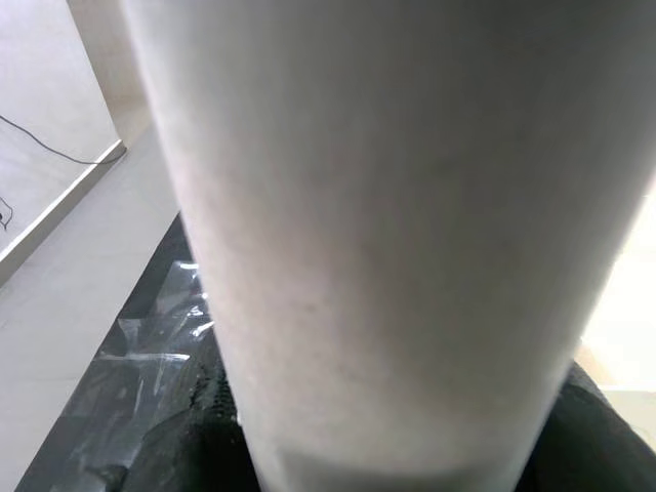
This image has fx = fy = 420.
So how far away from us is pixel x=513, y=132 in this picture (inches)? about 1.8 inches
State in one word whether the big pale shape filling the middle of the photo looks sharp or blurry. Blurry
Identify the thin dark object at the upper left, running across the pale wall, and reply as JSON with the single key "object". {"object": "cable"}
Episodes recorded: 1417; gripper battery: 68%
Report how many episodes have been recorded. 1417 episodes
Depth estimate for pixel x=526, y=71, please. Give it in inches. about 1.7 inches
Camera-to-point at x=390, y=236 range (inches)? about 1.9 inches
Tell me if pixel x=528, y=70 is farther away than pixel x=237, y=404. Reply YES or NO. NO
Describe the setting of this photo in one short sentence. It is an indoor space with pale walls and a light-coloured floor.
